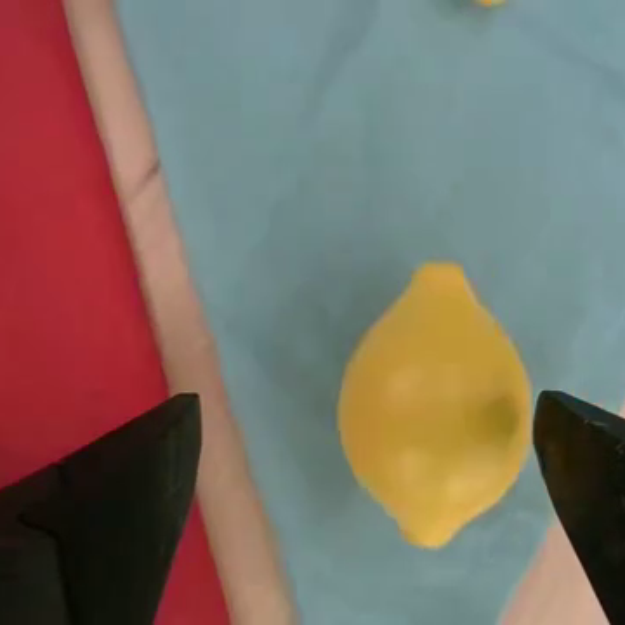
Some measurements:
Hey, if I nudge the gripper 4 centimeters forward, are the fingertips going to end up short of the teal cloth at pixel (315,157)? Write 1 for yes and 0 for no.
1
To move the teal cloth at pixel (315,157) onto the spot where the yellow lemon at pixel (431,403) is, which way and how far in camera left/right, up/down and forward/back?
right 2.3 centimeters / down 5.9 centimeters / back 2.7 centimeters
